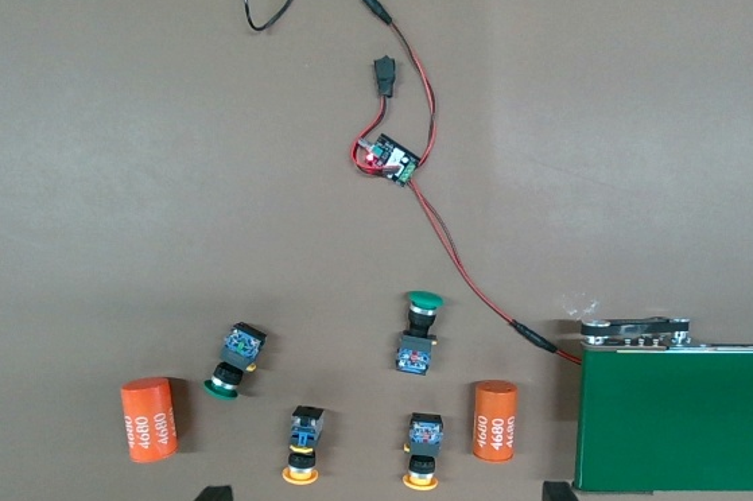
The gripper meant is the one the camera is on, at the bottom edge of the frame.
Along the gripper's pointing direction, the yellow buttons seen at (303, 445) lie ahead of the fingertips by 38.4 centimetres.
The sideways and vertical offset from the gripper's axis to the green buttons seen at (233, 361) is 19.2 centimetres left and 3.9 centimetres down.
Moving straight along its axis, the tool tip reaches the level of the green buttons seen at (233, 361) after 38.5 centimetres.
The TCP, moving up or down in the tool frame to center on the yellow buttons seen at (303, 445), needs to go 12.9 centimetres down.
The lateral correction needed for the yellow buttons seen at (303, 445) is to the left.
